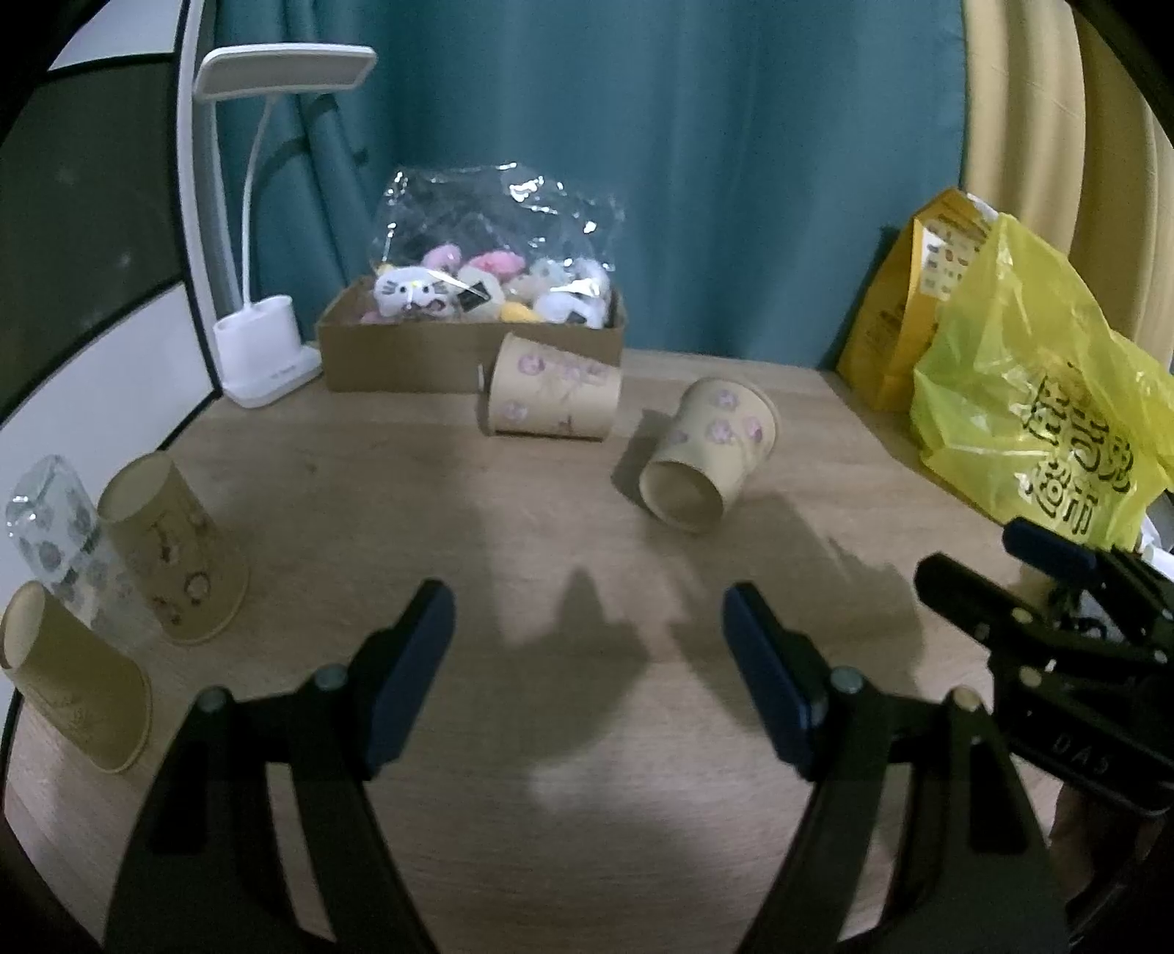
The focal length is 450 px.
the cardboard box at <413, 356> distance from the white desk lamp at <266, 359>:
0.170 m
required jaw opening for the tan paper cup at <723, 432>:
0.052 m
